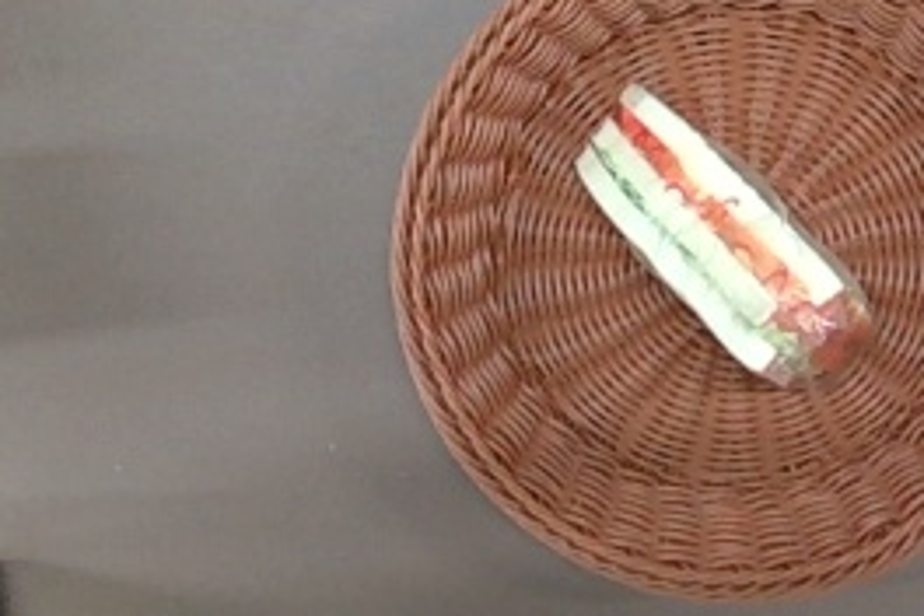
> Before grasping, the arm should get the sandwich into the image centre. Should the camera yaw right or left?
Right
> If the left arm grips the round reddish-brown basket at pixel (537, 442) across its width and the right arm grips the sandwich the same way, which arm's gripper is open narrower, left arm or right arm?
Right arm
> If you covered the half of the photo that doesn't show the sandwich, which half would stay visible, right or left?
Right
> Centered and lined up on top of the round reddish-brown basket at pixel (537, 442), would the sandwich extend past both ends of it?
No
